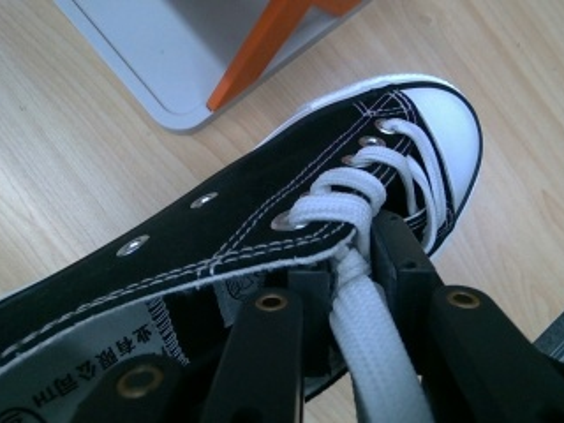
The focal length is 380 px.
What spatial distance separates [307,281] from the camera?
0.258 ft

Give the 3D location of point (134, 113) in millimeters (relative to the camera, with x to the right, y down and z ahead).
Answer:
(-95, -63, 255)

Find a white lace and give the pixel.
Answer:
(371, 309)

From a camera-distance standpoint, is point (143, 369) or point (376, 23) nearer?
point (143, 369)

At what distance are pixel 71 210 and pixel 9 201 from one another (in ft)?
0.116

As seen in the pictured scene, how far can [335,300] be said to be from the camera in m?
0.080

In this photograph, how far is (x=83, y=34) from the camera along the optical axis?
248 millimetres

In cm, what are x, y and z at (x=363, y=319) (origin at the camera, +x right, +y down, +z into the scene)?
(1.6, 2.1, 7.4)

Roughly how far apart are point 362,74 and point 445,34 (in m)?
0.074

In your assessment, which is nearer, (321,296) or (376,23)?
(321,296)

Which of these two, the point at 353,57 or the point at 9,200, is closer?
the point at 9,200

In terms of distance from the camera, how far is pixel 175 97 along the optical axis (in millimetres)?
248

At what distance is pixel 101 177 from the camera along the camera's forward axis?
0.823 feet

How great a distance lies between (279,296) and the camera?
74 mm

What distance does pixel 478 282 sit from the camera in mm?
270

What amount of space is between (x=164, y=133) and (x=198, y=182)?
0.039m

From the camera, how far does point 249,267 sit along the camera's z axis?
3.17 inches

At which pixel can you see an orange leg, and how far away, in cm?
[263, 43], 20.5 cm

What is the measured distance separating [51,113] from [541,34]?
359 mm
